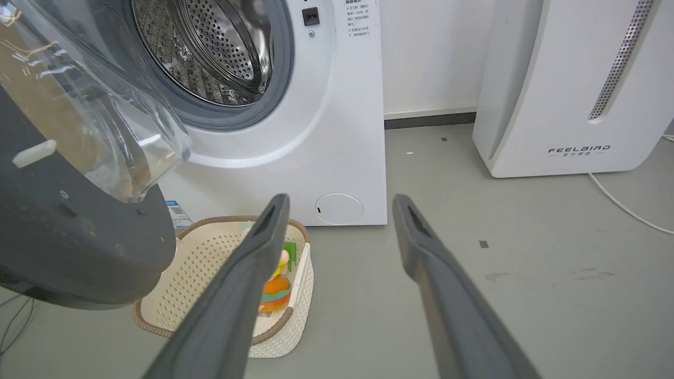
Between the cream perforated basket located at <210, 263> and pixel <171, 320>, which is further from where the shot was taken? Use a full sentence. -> Out of pixel <171, 320> and the cream perforated basket located at <210, 263>, the one further from the camera is the cream perforated basket located at <210, 263>.
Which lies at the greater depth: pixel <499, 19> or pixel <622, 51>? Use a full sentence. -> Comparing how far pixel <499, 19> and pixel <622, 51> are from the camera, the farther is pixel <499, 19>.
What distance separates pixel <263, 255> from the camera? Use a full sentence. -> In this image, the depth of pixel <263, 255> is roughly 8.3 cm.
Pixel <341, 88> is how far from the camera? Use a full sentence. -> Seen from the camera, pixel <341, 88> lies at a depth of 42.0 cm.
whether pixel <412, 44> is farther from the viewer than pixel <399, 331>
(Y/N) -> Y
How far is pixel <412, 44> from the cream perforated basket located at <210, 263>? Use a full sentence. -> The cream perforated basket located at <210, 263> lies at a distance from pixel <412, 44> of about 85.0 cm.
